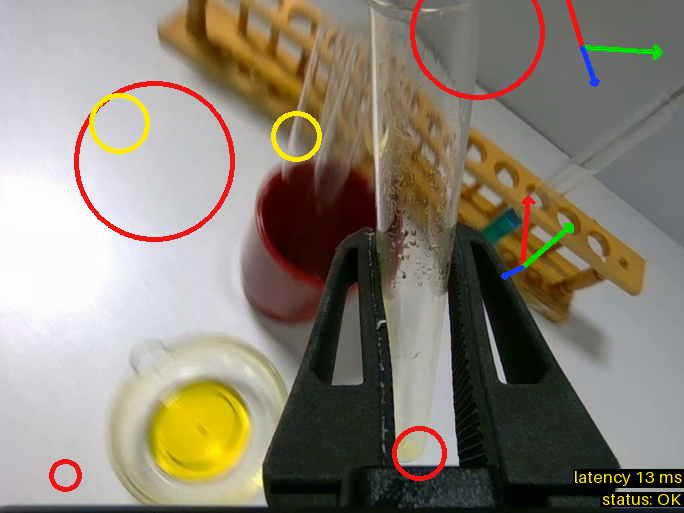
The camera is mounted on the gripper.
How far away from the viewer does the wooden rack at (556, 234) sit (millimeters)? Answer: ~324 millimeters
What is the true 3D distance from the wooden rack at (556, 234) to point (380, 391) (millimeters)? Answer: ~278 millimeters
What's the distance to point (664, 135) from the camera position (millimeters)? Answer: ~445 millimeters
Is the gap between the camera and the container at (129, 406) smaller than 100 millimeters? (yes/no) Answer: no
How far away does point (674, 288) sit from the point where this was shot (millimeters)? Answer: ~483 millimeters
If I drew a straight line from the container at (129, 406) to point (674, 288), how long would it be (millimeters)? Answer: ~533 millimeters
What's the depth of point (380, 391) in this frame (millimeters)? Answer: ~92 millimeters
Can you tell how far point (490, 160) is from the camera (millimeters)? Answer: ~328 millimeters
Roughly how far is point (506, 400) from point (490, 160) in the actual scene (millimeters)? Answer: ~272 millimeters
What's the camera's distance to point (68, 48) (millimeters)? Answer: ~349 millimeters
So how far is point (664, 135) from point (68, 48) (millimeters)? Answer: ~532 millimeters
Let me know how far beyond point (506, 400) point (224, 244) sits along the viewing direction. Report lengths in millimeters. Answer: ~242 millimeters
